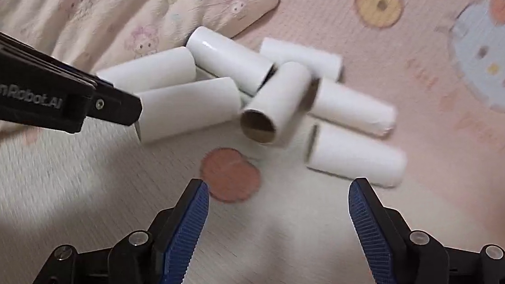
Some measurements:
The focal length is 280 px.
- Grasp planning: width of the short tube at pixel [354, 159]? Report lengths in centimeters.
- ~4.5 cm
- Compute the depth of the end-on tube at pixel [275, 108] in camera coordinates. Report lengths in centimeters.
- ~26.2 cm
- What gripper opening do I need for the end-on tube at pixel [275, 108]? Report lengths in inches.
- ~1.7 in
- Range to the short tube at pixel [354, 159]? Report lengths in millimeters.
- ~256 mm
